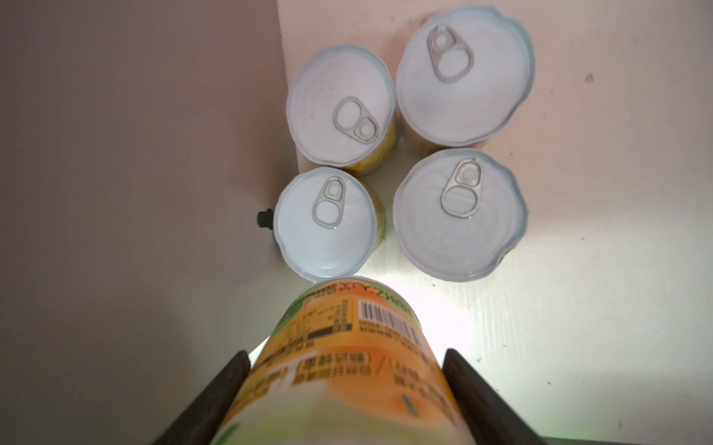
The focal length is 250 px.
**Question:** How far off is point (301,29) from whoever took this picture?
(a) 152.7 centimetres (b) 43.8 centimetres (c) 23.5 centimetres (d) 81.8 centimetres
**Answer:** (c)

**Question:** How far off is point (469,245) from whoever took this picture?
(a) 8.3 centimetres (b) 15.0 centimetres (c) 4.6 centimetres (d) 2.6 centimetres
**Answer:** (b)

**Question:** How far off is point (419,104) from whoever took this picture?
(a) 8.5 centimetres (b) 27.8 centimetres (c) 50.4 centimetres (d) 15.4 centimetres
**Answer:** (d)

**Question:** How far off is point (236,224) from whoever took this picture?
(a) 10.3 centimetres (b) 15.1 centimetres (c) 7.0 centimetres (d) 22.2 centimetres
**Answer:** (b)

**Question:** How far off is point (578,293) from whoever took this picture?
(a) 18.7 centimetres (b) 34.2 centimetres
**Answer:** (a)

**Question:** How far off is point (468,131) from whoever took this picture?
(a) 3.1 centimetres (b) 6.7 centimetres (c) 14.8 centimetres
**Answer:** (c)

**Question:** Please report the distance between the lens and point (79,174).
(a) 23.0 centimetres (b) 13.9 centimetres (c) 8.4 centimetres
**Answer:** (c)

